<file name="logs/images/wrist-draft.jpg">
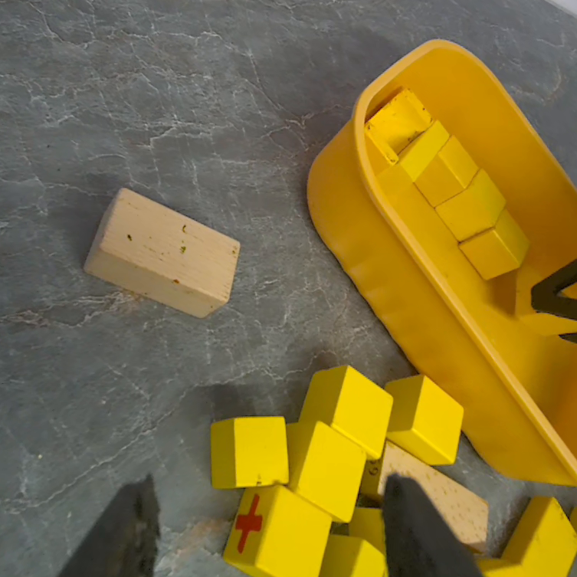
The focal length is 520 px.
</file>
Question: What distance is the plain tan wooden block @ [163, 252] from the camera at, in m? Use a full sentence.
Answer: The camera depth at the plain tan wooden block @ [163, 252] is 0.219m.

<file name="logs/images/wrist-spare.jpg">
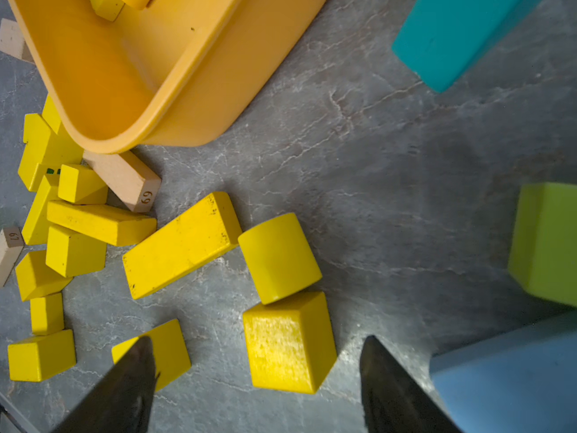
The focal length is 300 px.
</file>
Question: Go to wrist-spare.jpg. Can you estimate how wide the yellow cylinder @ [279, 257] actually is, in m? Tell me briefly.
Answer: The yellow cylinder @ [279, 257] has a width of 0.028m.

